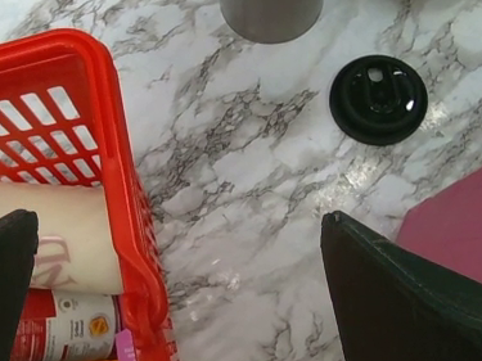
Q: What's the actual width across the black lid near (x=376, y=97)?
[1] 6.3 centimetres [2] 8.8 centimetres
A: [2] 8.8 centimetres
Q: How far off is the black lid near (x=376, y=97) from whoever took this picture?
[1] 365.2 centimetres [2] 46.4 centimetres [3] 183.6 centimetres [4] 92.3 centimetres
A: [2] 46.4 centimetres
